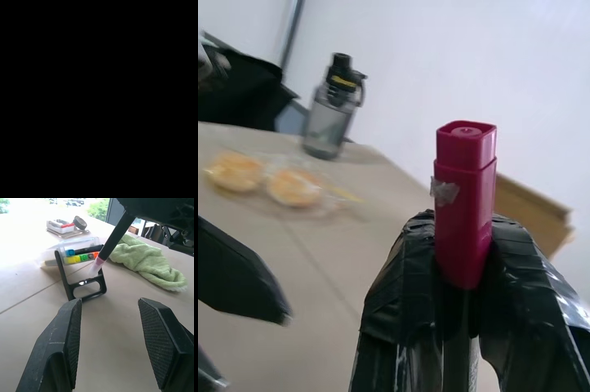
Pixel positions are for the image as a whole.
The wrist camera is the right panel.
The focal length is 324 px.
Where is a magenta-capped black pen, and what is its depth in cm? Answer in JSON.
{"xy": [465, 204], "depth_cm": 6.0}
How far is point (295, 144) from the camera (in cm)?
67.5
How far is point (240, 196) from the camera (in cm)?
41.2
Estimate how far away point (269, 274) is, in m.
0.14
